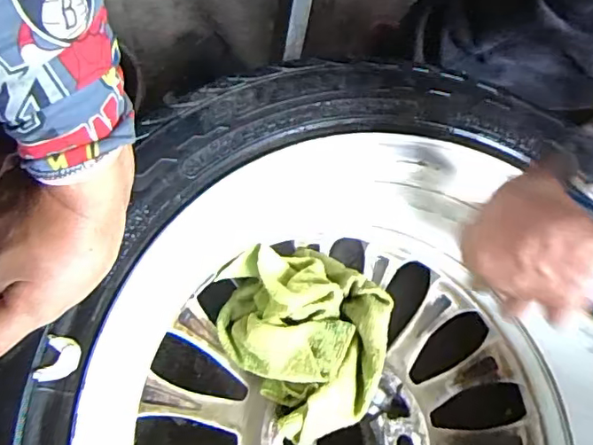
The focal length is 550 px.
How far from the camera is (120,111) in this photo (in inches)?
10.38

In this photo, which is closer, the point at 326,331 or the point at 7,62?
the point at 7,62

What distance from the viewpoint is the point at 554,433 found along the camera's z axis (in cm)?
52.0

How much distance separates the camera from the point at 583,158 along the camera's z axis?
0.304 m

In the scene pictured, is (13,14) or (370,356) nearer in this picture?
(13,14)

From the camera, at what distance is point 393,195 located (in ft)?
1.489

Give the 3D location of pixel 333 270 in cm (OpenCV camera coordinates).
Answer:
(3.2, 4.4, 52.2)

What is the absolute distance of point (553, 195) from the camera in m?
0.329

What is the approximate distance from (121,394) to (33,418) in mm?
109

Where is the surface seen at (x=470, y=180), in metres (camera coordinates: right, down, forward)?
(0.130, -0.033, 0.445)

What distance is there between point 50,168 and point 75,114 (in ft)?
0.096

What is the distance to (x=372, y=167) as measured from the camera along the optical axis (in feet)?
1.394

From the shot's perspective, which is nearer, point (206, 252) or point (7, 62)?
point (7, 62)

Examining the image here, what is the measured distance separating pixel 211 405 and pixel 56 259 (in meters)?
0.258

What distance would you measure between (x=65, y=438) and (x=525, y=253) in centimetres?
28.7

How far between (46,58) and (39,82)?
11 millimetres

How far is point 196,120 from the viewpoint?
359mm

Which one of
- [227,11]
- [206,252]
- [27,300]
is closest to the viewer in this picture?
[27,300]

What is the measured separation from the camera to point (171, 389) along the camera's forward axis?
0.471 m

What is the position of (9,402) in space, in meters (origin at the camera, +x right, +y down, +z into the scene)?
(-0.150, 0.095, 0.275)

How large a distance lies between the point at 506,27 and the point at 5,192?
398 mm

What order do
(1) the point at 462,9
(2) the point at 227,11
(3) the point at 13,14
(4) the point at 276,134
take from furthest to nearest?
(2) the point at 227,11 > (1) the point at 462,9 > (4) the point at 276,134 > (3) the point at 13,14

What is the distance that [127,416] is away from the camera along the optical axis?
0.389m
